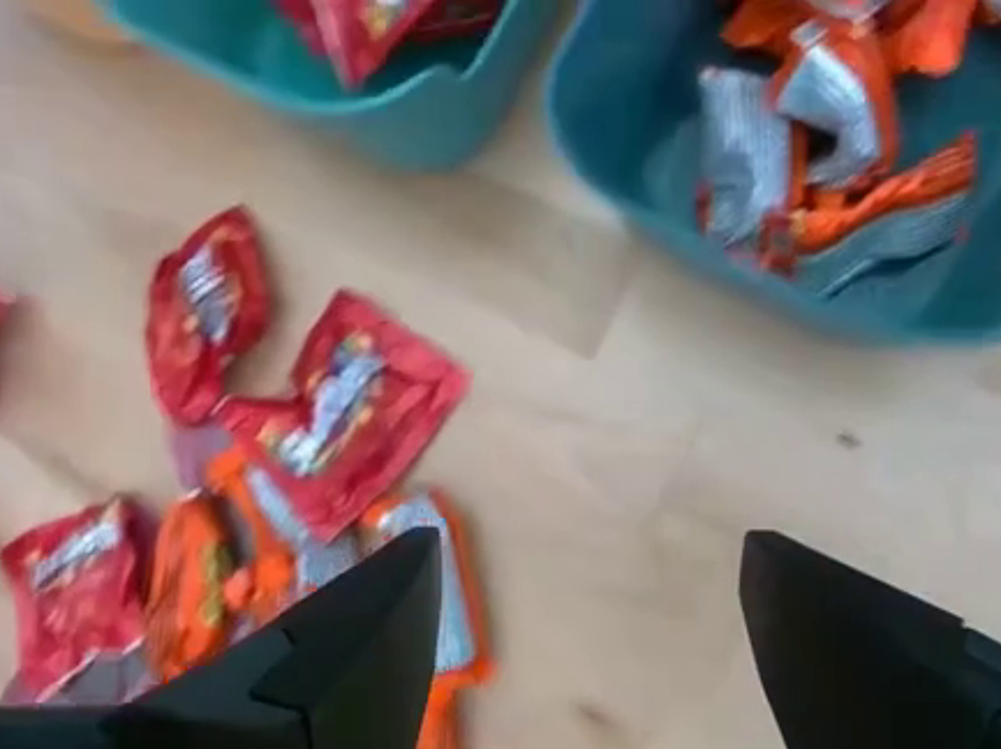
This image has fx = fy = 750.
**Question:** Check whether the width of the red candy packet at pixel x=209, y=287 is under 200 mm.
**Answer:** yes

